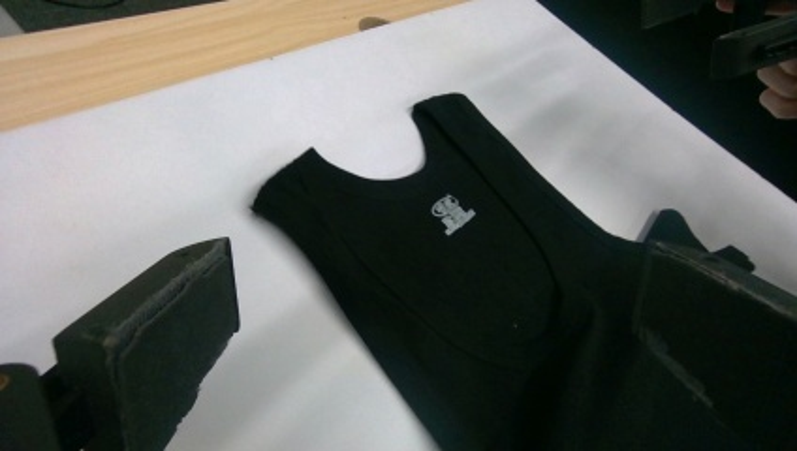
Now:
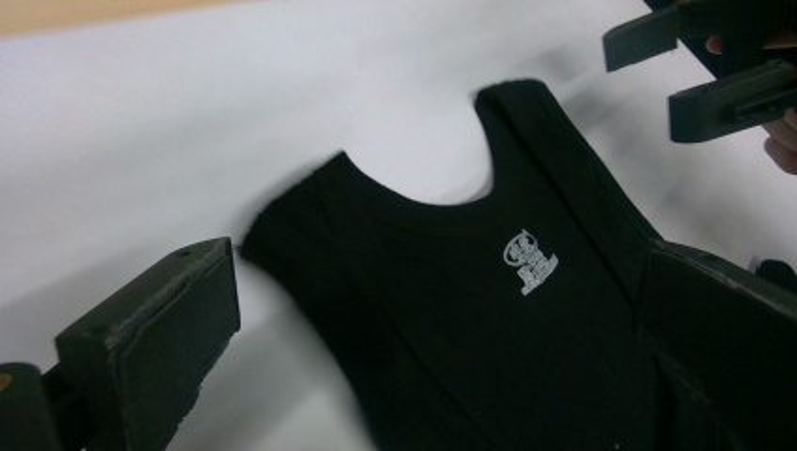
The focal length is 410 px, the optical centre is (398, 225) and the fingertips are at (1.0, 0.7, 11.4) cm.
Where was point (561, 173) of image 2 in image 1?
[478, 155]
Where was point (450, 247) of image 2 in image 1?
[391, 205]
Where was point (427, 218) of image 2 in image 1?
[374, 189]
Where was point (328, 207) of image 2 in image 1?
[304, 181]
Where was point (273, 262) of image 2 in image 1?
[273, 211]
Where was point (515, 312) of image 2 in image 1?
[441, 246]
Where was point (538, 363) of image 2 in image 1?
[458, 276]
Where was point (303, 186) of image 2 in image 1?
[288, 169]
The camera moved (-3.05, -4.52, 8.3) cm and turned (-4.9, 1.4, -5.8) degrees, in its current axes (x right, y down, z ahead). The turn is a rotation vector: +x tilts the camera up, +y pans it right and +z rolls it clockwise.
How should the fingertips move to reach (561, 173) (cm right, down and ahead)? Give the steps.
Same point in image 1: (478, 155)
Lens distortion: small
With the camera's turn undone = (478, 155) rotated by (4.9, -1.4, 5.8) degrees = (477, 127)
Parallax in x = 477 − 561 = -84 px
Pixels from centre = 477 − 398 = 79 px
Depth = (focal length × move right − pixels from centre × move ahead) / parallax = (410 × (-3.05) − 79 × 8.3) / (-84) = (-1250.5 − 655.7) / (-84) = -1906.2 / (-84) = 22.7 cm
Right of the camera = (x − centre x) × depth / focal length = (561 − 398) × 22.7 / 410 = 9.0 cm
Down from the camera = (y − centre y) × depth / focal length = (173 − 225) × 22.7 / 410 = -2.9 cm
From the fingertips = (right, down, depth) − fingertips = (9.0, -2.9, 22.7) − (1.0, 0.7, 11.4) = (8.0, -3.6, 11.3) cm
Between the fingers? no
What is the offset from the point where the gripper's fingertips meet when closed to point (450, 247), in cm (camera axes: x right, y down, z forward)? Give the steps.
Same point in image 1: (391, 205)
Lens distortion: small
With the camera's turn undone = (391, 205) rotated by (4.9, -1.4, 5.8) degrees = (385, 169)
Parallax in y = 169 − 247 = -78 px
Pixels from centre = 169 − 225 = -56 px
Depth = (focal length × move down − pixels from centre × move ahead) / parallax = (410 × (-4.52) − (-56) × 8.3) / (-78) = (-1853.2 − (-464.8)) / (-78) = -1388.4 / (-78) = 17.8 cm
Right of the camera = (x − centre x) × depth / focal length = (450 − 398) × 17.8 / 410 = 2.3 cm
Down from the camera = (y − centre y) × depth / focal length = (247 − 225) × 17.8 / 410 = 1.0 cm
From the fingertips = (right, down, depth) − fingertips = (2.3, 1.0, 17.8) − (1.0, 0.7, 11.4) = (1.3, 0.3, 6.4) cm
Between the fingers? no
